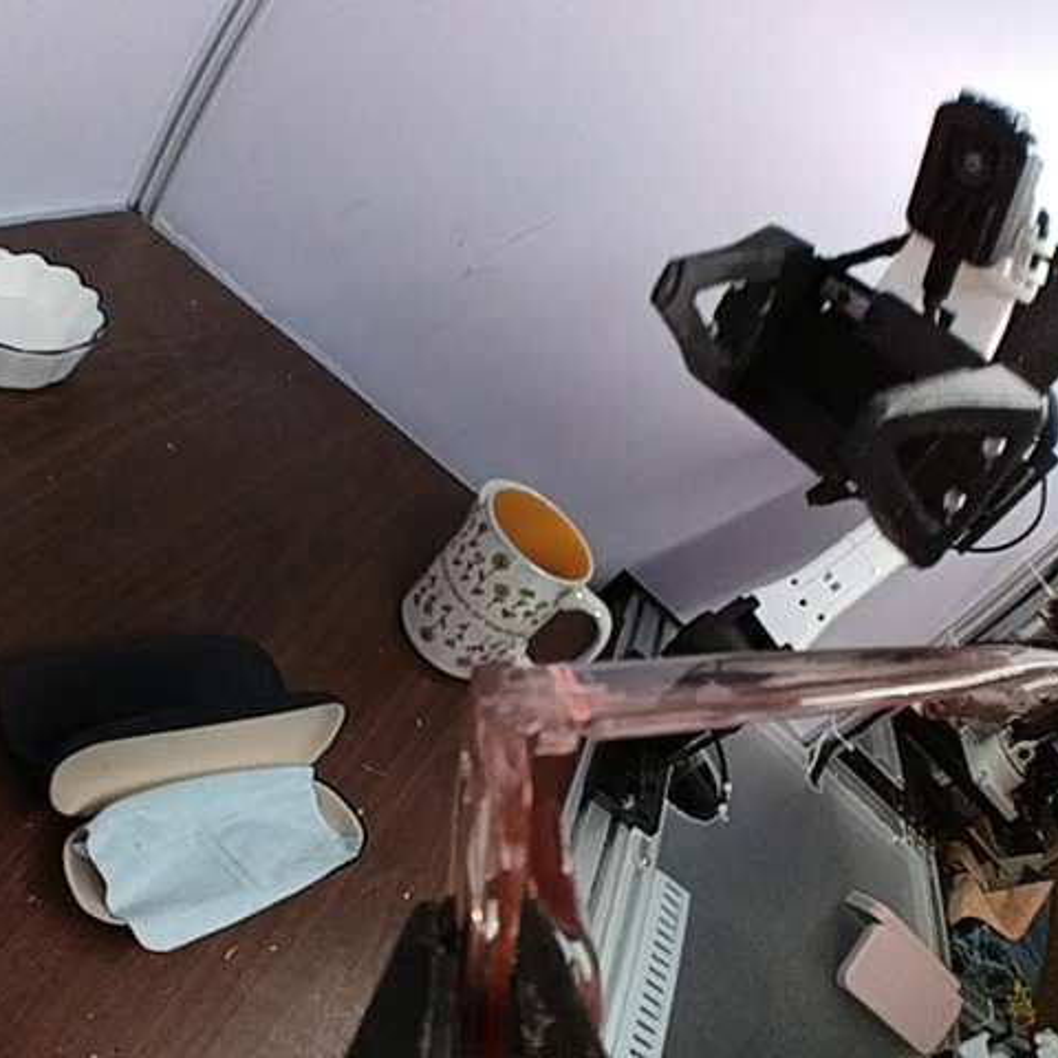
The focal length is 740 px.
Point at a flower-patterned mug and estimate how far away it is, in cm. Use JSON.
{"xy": [516, 567], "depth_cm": 46.2}
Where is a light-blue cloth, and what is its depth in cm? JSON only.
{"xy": [192, 858], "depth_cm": 30.7}
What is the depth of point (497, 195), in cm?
66.8
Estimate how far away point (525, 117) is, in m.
0.63
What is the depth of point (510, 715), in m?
0.08
